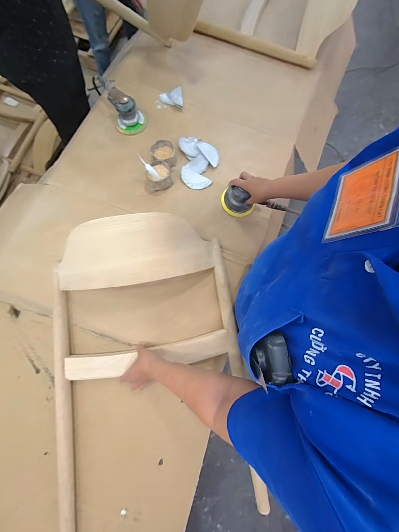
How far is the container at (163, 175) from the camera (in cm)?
73.9
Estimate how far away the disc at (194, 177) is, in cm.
76.3
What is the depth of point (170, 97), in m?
0.819
